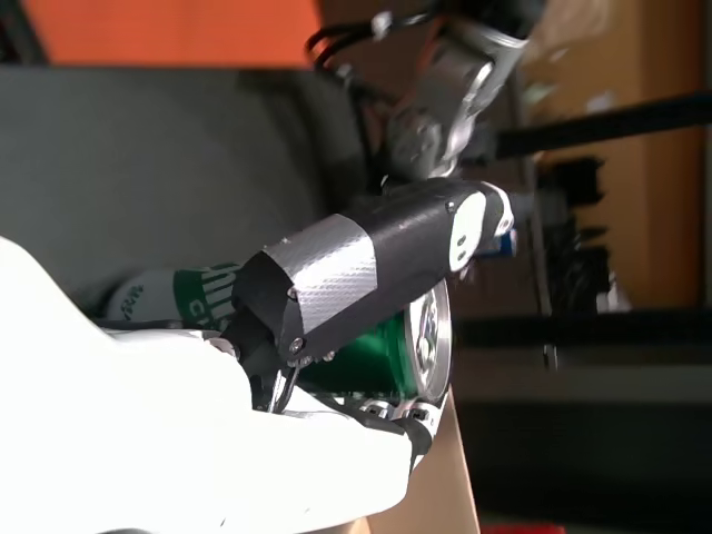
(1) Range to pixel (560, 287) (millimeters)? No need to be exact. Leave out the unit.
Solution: 2609
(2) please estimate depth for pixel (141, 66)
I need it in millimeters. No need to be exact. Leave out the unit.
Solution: 208
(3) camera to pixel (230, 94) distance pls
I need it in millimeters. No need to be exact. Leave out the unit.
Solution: 270
